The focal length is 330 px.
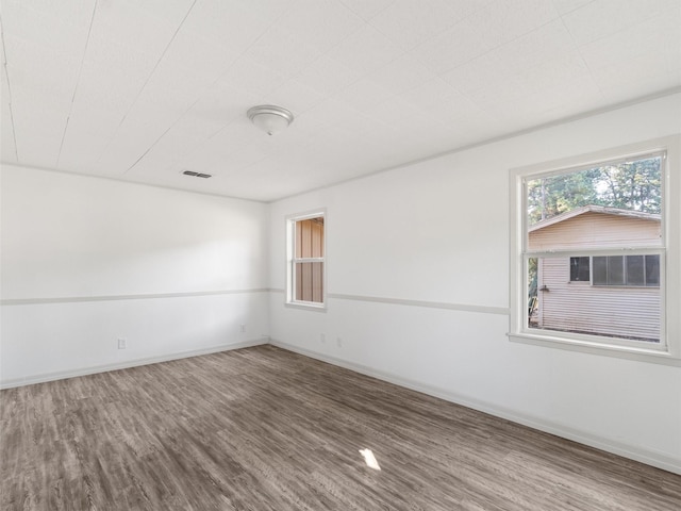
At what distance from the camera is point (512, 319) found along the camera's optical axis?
303 centimetres

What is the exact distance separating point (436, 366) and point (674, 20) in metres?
3.09

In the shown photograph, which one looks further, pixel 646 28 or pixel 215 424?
pixel 215 424

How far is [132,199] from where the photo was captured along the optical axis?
15.4 ft

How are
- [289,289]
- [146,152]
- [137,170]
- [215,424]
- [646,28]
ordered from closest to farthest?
[646,28], [215,424], [146,152], [137,170], [289,289]

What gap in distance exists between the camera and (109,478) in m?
2.22

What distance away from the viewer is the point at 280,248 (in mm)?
5930

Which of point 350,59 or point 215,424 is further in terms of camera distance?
point 215,424

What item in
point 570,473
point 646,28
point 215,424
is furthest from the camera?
point 215,424

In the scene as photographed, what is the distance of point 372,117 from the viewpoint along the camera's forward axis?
2754 millimetres

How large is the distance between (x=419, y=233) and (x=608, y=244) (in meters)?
1.68

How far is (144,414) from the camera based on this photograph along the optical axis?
10.4 ft

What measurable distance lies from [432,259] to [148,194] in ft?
13.4

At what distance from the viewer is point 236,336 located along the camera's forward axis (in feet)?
18.7

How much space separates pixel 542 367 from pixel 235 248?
470 centimetres

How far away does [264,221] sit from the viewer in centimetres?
615

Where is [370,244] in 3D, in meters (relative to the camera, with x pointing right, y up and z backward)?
(0.39, 0.15, -4.35)

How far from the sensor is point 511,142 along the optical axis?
3086mm

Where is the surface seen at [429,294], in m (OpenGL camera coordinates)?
(0.97, -0.43, -3.67)

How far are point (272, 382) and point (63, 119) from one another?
10.8 feet

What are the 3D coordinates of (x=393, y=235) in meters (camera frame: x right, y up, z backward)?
(0.64, 0.24, -4.07)

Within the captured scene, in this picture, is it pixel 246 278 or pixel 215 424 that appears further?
pixel 246 278

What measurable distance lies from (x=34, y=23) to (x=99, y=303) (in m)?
3.70
